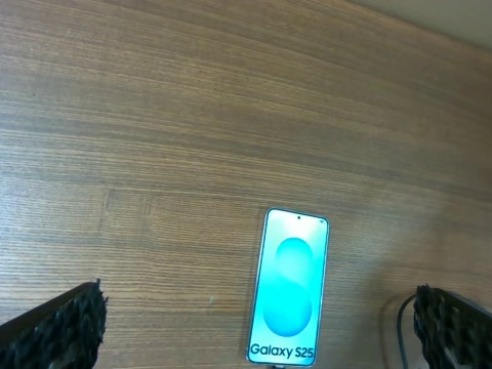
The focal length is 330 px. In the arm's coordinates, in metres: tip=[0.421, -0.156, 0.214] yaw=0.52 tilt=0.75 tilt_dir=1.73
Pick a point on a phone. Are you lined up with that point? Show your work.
Phone: pixel (284, 331)
Spot straight below the gripper: (185, 274)
Error right in the picture ≈ 0.095 m
Error up in the picture ≈ -0.052 m
Picture right, in the arm's axes = (cos(yaw), sin(yaw)) = (cos(0.52), sin(0.52)) = (0.868, 0.497)
Picture up, in the arm's axes = (-sin(yaw), cos(yaw)) = (-0.497, 0.868)
Move = error right × picture right + error up × picture up = 0.095 × (0.868, 0.497) + (-0.052) × (-0.497, 0.868) = (0.108, 0.002) m
Goal = tip + move = (0.421, -0.156) + (0.108, 0.002) = (0.529, -0.154) m
Distance to move = √(0.108² + 0.002²) = 0.108 m
Lined up (within 0.02 m)? 0.108 ≥ 0.02, so no
